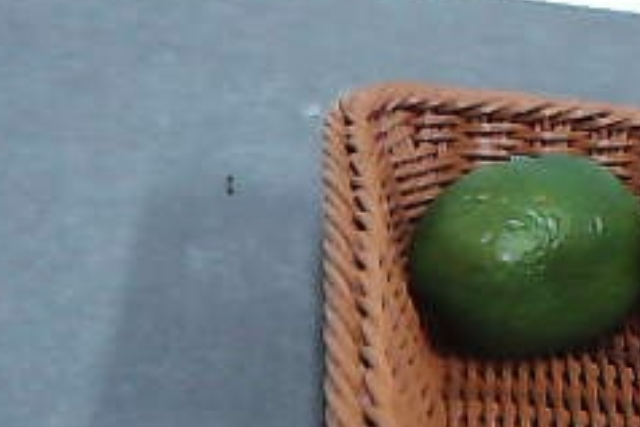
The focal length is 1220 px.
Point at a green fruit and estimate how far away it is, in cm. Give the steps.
Location: (531, 259)
Endpoints: (522, 158), (543, 353)
Apparent size = sqrt((543 - 522)^2 + (353 - 158)^2) = 196 px
Actual size: about 5.7 cm
Depth = focal length * actual size / apparent size = 1220 * 5.7 / 196 = 35.5 cm
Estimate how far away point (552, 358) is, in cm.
37.2
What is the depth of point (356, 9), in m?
0.662
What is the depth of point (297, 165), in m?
0.484
